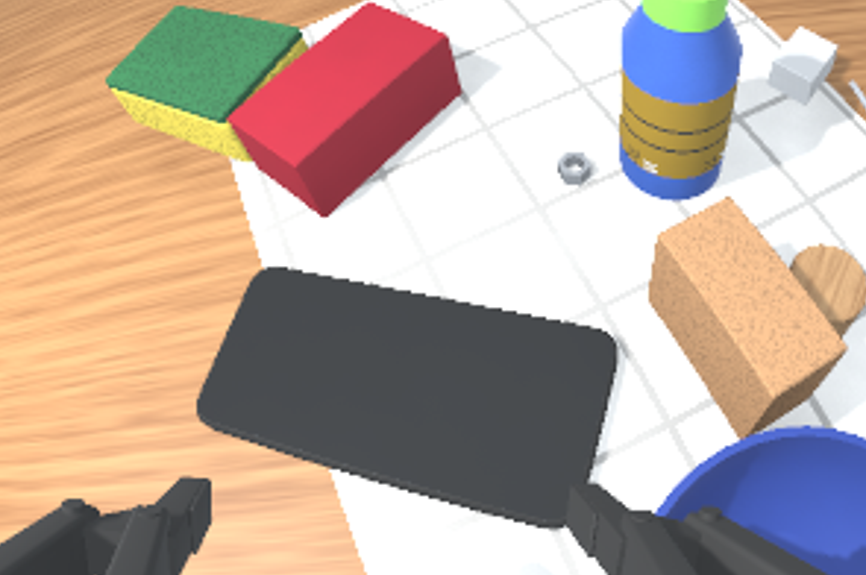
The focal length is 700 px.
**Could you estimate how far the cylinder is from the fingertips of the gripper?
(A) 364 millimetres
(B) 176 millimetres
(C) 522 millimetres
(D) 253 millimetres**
(B) 176 millimetres

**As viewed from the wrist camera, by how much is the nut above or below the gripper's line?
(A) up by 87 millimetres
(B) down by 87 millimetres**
(A) up by 87 millimetres

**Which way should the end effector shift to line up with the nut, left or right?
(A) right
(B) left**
(A) right

